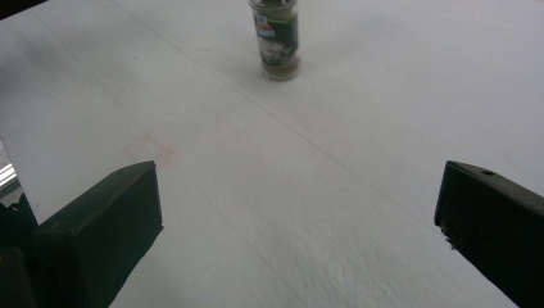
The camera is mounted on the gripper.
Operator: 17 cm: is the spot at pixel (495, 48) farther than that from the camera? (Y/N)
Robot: Y
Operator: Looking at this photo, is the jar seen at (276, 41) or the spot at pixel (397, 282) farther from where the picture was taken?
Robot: the jar seen at (276, 41)
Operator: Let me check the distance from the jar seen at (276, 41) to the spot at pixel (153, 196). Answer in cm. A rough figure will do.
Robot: 19 cm
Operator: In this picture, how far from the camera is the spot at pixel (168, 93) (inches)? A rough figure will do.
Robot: 11 in
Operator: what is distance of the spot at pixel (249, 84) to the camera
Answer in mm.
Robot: 281 mm
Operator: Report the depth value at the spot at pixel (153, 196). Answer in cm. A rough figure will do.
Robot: 8 cm
